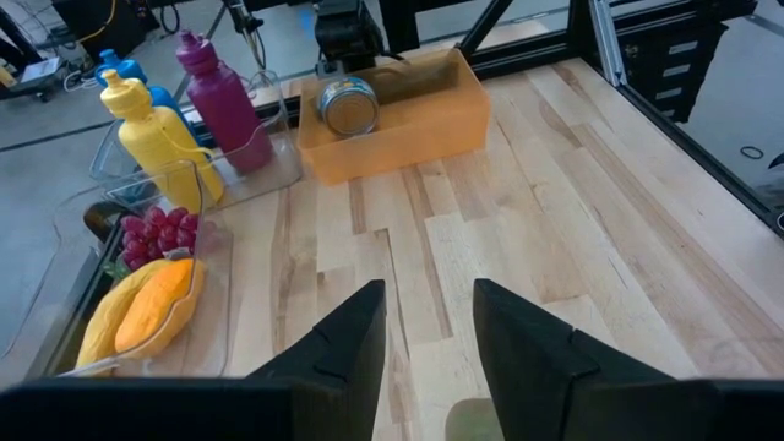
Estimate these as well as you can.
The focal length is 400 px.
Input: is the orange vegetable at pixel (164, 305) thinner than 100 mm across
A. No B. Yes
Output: B. Yes
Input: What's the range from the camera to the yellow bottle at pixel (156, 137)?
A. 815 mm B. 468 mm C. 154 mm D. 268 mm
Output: B. 468 mm
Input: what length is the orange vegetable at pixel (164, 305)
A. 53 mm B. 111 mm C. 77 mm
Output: B. 111 mm
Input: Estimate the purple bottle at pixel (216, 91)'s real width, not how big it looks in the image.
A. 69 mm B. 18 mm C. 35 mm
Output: A. 69 mm
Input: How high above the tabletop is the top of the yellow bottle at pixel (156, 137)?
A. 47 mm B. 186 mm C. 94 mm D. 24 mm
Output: B. 186 mm
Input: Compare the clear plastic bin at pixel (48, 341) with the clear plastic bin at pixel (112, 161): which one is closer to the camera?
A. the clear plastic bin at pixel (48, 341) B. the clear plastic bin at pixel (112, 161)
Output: A. the clear plastic bin at pixel (48, 341)
